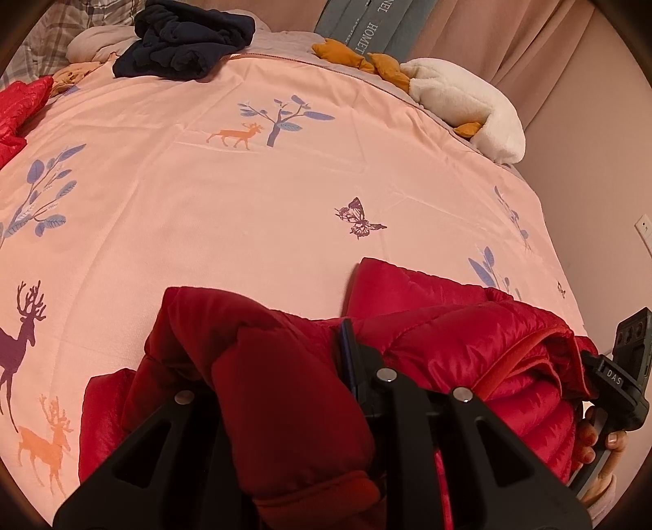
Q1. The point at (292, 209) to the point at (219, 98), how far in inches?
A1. roughly 11.1 inches

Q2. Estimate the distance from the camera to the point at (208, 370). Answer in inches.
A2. I'd estimate 2.9 inches.

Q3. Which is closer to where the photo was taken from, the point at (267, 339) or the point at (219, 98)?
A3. The point at (267, 339) sits closer.

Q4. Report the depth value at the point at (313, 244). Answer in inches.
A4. Roughly 8.4 inches from the viewpoint.

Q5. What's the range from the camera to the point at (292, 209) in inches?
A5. Roughly 9.0 inches from the viewpoint.

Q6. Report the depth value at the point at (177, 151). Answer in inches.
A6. Close to 8.6 inches.

